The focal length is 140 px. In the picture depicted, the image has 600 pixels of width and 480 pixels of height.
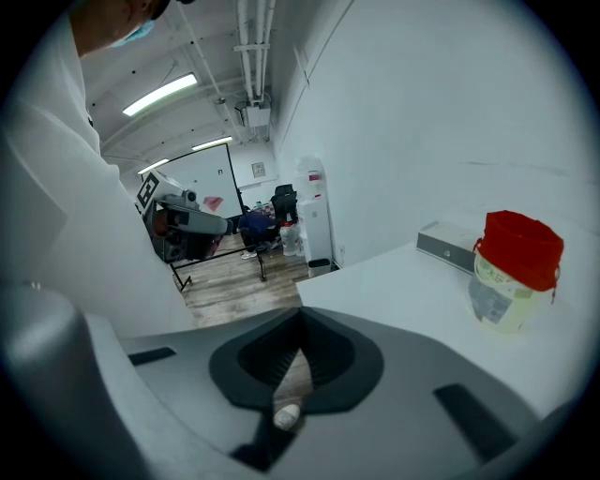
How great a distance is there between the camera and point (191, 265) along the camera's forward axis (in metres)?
2.393

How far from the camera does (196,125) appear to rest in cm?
256.3

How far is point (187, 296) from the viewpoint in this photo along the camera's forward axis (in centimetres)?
152.5

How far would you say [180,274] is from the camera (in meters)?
2.125

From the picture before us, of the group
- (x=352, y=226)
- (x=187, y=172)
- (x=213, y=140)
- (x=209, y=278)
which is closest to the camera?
(x=352, y=226)

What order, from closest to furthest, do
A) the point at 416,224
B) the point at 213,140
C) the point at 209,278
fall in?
the point at 416,224
the point at 209,278
the point at 213,140

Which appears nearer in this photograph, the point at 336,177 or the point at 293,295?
the point at 336,177

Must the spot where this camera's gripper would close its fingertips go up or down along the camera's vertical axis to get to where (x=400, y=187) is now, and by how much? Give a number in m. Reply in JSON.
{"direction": "up", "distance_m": 0.303}

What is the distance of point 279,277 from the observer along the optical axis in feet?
5.585

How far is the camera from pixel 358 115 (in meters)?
0.672

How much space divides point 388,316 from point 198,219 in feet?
1.288

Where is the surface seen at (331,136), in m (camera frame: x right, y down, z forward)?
(0.274, -0.868, 1.034)

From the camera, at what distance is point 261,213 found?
240.5 centimetres

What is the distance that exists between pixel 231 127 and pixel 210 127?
0.588 meters

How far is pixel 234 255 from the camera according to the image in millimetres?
2552

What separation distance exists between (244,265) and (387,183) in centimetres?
212.4

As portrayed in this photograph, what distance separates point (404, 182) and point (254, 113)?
327.0 centimetres

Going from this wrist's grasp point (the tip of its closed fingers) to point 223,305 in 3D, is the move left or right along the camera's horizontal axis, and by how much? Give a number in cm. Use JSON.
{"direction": "left", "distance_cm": 82.3}

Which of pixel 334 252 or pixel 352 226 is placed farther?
pixel 334 252

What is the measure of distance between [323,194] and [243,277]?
1489 mm

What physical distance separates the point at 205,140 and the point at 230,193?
3273 mm

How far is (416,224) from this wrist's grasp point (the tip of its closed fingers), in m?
0.730

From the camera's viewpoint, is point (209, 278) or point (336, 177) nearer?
point (336, 177)

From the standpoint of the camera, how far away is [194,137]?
9.546ft

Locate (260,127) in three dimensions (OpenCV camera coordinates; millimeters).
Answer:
(-1098, -3100, 3297)

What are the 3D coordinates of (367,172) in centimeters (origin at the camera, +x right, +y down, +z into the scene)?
(43.0, -42.1, 79.8)

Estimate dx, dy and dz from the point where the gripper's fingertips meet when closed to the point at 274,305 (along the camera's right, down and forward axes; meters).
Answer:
(-0.238, 0.603, 1.186)
